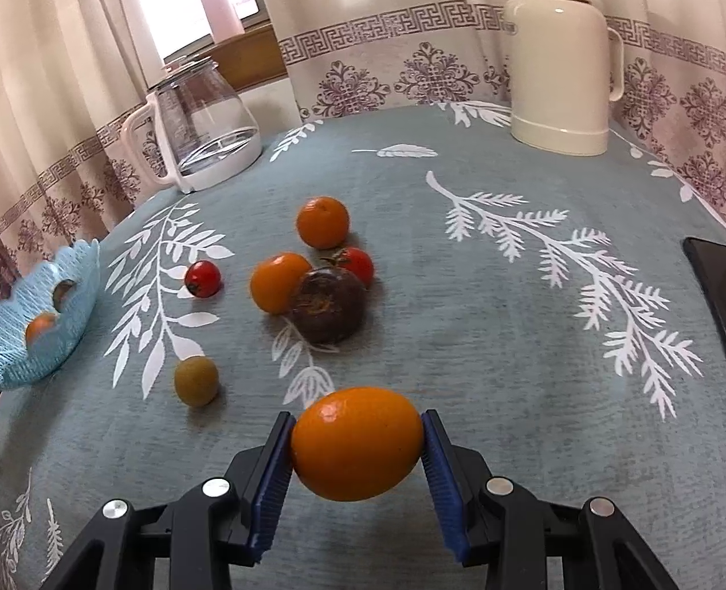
[request] Find the depth of the point at (x=219, y=208). Use centimeters.
[reply] about 37.7 cm
[request] Find the depth of the point at (x=140, y=353). Use centimeters.
[reply] about 22.8 cm
[request] Find the depth of the point at (x=306, y=55). Use centimeters.
[reply] about 48.8 cm
[request] Find the depth of the point at (x=416, y=217). Use centimeters.
[reply] about 26.8 cm
[request] Find the depth of the point at (x=408, y=496). Use centimeters.
[reply] about 12.3 cm
